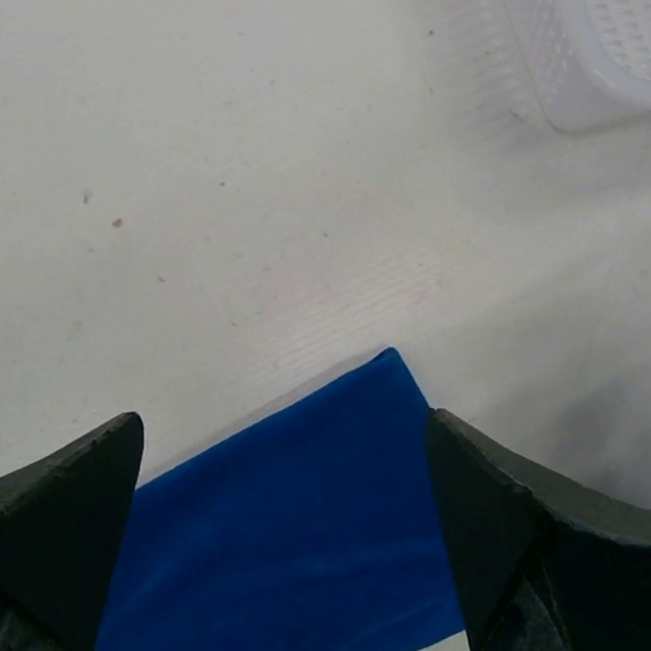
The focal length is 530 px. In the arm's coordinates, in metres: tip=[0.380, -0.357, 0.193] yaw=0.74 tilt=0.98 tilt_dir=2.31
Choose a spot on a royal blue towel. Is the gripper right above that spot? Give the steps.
Royal blue towel: pixel (292, 539)
Going straight down, the gripper lands at: (293, 411)
Offset right in the picture ≈ 0.000 m
Offset up in the picture ≈ -0.073 m
Picture right, in the arm's axes = (cos(yaw), sin(yaw)) = (cos(0.74), sin(0.74)) = (0.738, 0.674)
Picture up, in the arm's axes = (-sin(yaw), cos(yaw)) = (-0.674, 0.738)
Move = offset right × picture right + offset up × picture up = 0.000 × (0.738, 0.674) + (-0.073) × (-0.674, 0.738) = (0.049, -0.054) m
Target = tip + move = (0.380, -0.357) + (0.049, -0.054) = (0.429, -0.411) m
Length of the move = √(0.049² + (-0.054)²) = 0.073 m
Lined up (within 0.02 m)? 0.073 ≥ 0.02, so no
